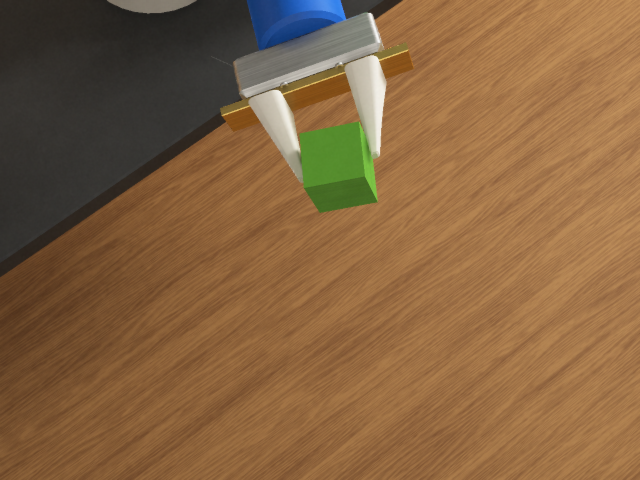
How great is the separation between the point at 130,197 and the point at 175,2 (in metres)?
0.89

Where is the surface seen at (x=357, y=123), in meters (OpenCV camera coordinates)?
(0.021, -0.064, 0.513)

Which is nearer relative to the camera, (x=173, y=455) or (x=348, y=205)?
(x=348, y=205)

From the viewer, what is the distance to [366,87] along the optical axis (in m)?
0.53

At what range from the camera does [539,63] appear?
1.75m

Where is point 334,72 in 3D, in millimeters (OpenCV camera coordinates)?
(8, -97, 538)

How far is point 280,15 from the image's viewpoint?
1.779ft

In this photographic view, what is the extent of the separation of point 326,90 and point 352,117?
1.18 meters

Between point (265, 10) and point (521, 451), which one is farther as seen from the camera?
point (521, 451)

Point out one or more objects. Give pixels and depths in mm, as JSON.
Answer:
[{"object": "block", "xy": [338, 167], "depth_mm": 506}]

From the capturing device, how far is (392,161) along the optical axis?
1.70 m

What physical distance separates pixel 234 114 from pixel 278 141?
35 mm

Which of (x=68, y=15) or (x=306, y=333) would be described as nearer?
(x=68, y=15)

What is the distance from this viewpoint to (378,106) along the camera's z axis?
52.8cm

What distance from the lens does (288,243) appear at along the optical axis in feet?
5.42

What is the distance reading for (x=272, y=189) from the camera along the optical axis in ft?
5.51

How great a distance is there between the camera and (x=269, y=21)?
546 mm

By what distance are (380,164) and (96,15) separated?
0.91m
